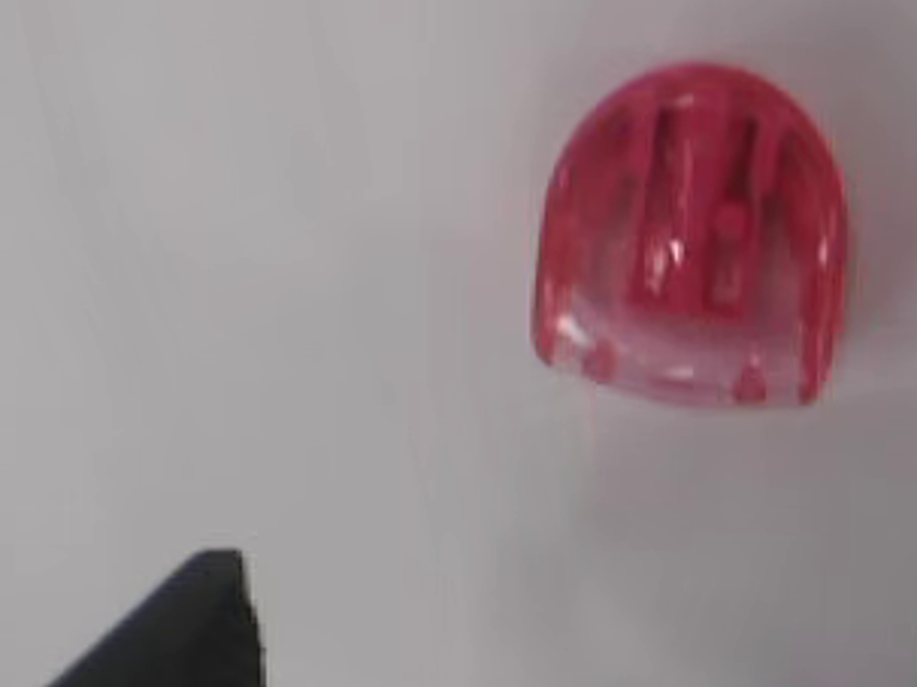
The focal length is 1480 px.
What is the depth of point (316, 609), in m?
0.207
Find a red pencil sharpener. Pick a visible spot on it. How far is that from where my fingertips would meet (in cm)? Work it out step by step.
Where the fingertips would meet: at (588, 588), depth ≈ 12.1 cm
Red pencil sharpener: at (694, 219), depth ≈ 17.3 cm
Forward = object depth - fingertip depth = 17.3 - 12.1 = 5.2 cm
Right of the fingertips ≈ 1.2 cm
Down from the fingertips ≈ -3.2 cm
Total distance = √(forward² + right² + down²) = √(5.2² + 1.2² + (-3.2)²) = 6.2 cm
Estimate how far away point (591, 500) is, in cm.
19.8
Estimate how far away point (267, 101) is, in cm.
19.7
